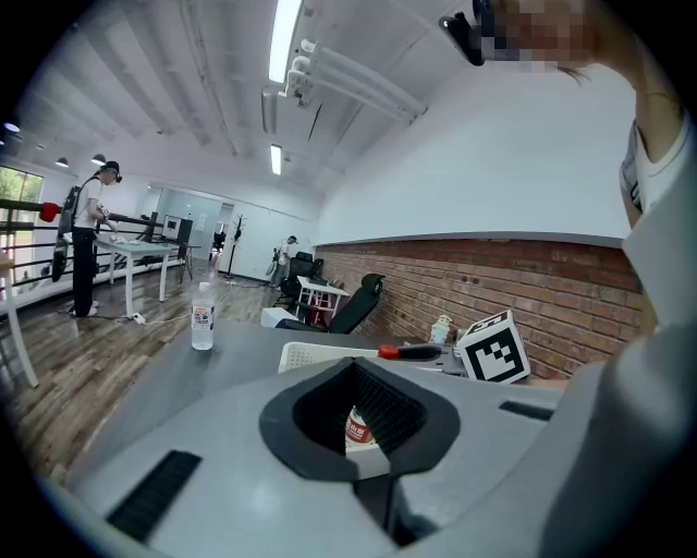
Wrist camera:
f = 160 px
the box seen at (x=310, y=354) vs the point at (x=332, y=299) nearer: The box seen at (x=310, y=354).
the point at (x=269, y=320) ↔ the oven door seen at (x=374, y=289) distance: No oven door in view.
